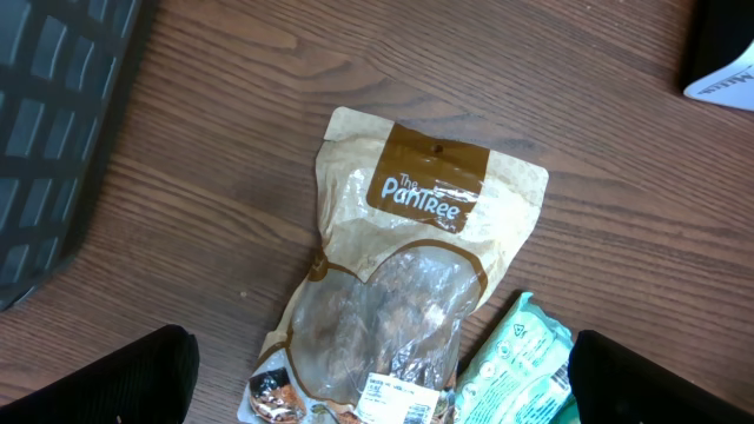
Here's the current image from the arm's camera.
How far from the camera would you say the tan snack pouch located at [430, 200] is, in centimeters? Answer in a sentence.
The distance from the camera to the tan snack pouch located at [430, 200] is 25.0 centimetres.

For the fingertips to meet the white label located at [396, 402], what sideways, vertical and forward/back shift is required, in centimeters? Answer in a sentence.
To touch the white label located at [396, 402], the robot must shift its gripper 1.2 centimetres right, 14.8 centimetres down and 9.8 centimetres forward.

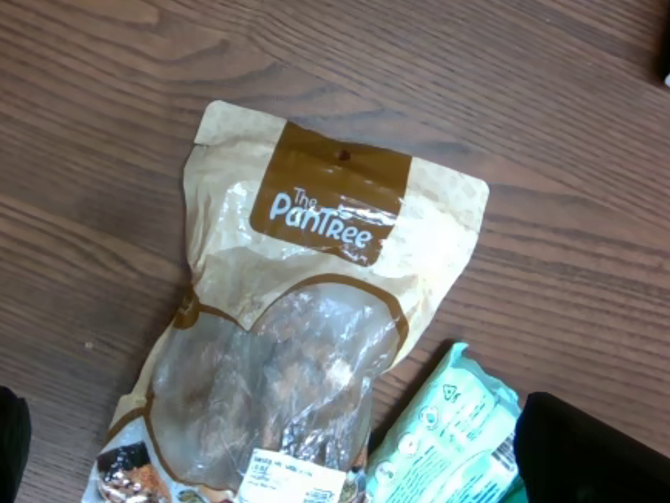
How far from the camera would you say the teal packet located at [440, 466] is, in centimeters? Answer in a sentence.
The distance from the camera to the teal packet located at [440, 466] is 27.0 centimetres.

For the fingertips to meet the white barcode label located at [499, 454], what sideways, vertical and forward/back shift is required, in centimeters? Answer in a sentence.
To touch the white barcode label located at [499, 454], the robot must shift its gripper 12.8 centimetres right, 15.3 centimetres down and 12.2 centimetres forward.

